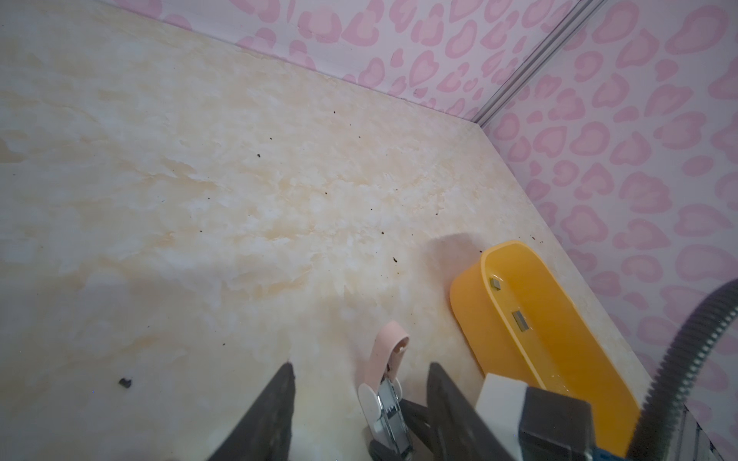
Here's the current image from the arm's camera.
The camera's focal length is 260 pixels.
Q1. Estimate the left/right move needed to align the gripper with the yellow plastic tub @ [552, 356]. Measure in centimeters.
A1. right 26.6

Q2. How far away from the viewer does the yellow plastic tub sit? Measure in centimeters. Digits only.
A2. 35.0

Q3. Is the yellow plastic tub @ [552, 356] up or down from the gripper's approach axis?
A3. down

